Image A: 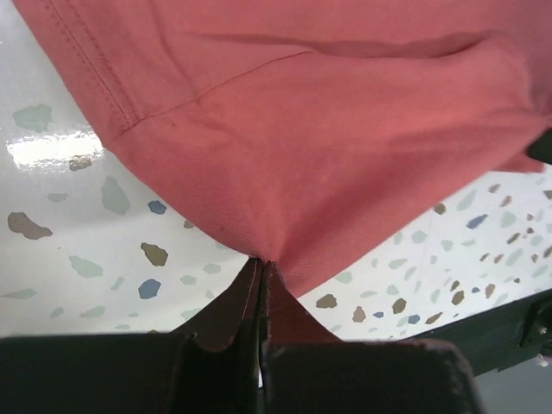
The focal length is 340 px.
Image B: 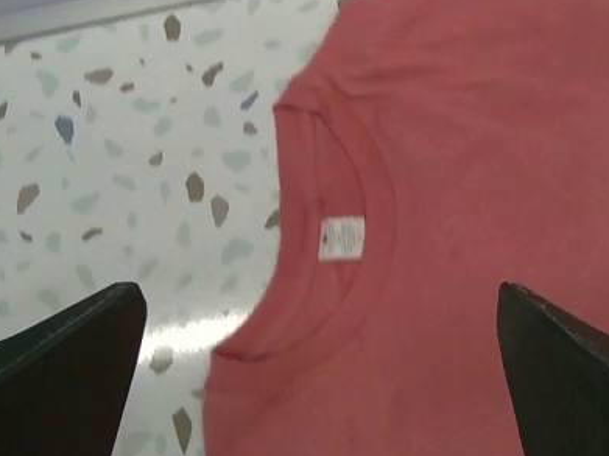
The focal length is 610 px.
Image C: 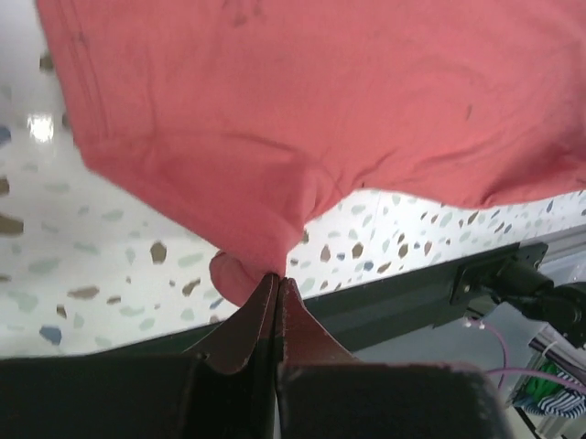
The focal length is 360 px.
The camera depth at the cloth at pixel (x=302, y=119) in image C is 10.9 inches.
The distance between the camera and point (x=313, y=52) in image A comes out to 6.5 inches.
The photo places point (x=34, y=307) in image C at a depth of 10.2 inches.
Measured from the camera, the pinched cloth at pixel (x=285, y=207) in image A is 7.4 inches away.
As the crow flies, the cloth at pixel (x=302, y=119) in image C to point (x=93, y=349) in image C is 10.2 inches.
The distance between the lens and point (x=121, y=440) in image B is 15.5 inches.
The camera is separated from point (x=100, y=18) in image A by 5.3 inches.
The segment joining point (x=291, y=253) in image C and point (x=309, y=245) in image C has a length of 0.8 inches.
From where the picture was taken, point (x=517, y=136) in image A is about 7.6 inches away.
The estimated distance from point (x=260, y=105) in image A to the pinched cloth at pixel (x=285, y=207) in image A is 2.2 inches.
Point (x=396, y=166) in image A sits 7.6 inches from the camera.
